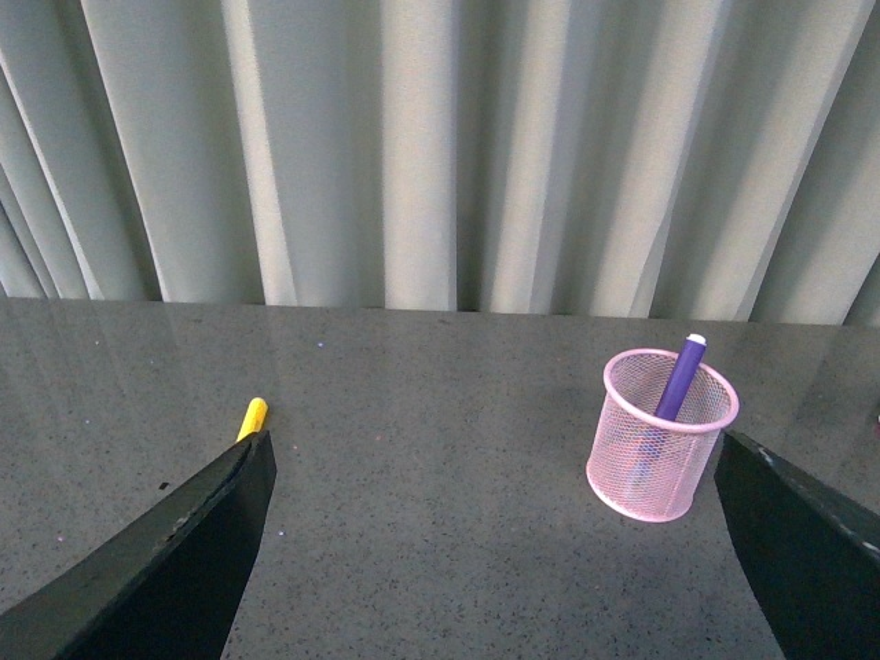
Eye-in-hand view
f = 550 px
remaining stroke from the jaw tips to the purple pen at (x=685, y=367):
0.26 metres.
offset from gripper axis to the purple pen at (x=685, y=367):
0.17 metres right, then 0.15 metres down.
